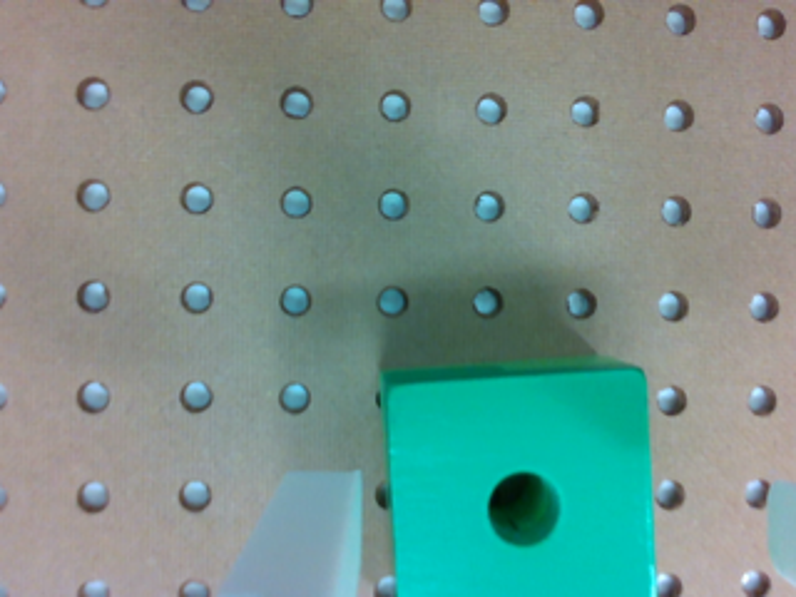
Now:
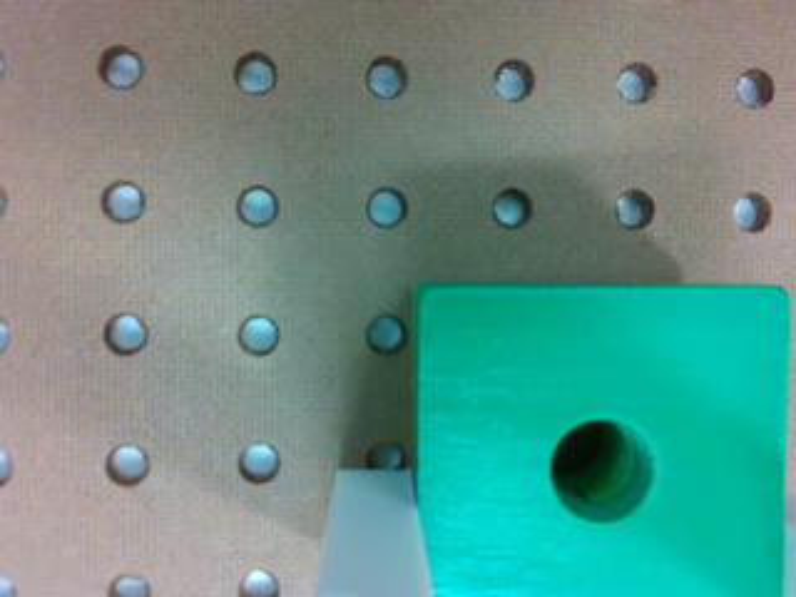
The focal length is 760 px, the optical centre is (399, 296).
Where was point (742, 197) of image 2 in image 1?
[666, 293]
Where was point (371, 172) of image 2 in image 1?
[381, 275]
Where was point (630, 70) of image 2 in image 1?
[579, 197]
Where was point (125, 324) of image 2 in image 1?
[195, 388]
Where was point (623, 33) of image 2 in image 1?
[572, 171]
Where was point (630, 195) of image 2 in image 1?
[578, 292]
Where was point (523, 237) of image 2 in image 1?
[496, 325]
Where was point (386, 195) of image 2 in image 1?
[393, 291]
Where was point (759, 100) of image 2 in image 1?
[680, 219]
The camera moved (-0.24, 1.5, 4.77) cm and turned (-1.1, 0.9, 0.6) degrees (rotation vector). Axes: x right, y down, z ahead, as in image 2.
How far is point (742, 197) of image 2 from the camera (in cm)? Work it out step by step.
In image 1: (666, 293)
Lens distortion: small
With the camera's turn undone = (666, 293) rotated by (1.1, -0.9, -0.6) degrees = (653, 276)
Shift in x = 653 - 742 = -89 px
Pixels from centre = 653 - 399 = 254 px
Depth = (focal length · move right - pixels from centre · move ahead) / shift = (760 · (-0.24) - 254 · 4.77) / (-89) = (-182.4 - 1211.58) / (-89) = -1393.98 / (-89) = 15.7 cm
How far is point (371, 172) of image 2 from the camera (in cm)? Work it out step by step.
In image 1: (381, 275)
Lens distortion: small
With the camera's turn undone = (381, 275) rotated by (1.1, -0.9, -0.6) degrees = (369, 261)
Shift in y = 261 - 172 = 89 px
Pixels from centre = 261 - 296 = -35 px
Depth = (focal length · move down - pixels from centre · move ahead) / shift = (760 · 1.5 - (-35) · 4.77) / 89 = (1140 - (-166.95)) / 89 = 1306.95 / 89 = 14.7 cm
